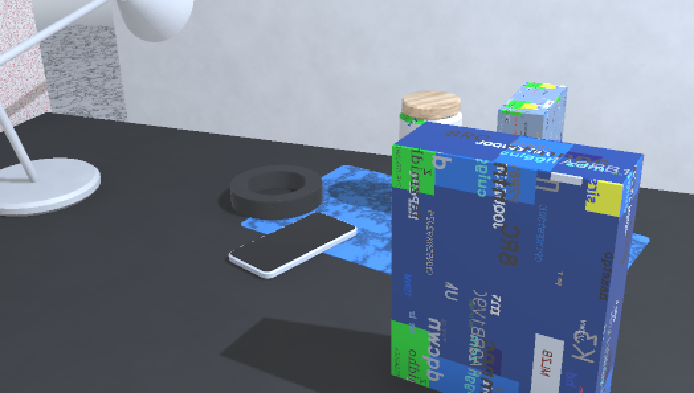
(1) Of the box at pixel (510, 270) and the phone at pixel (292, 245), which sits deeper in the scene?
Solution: the phone
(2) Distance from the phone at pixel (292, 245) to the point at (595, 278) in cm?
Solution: 39.1 cm
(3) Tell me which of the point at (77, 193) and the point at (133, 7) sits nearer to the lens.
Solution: the point at (77, 193)
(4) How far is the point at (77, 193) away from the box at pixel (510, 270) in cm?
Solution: 62.3 cm
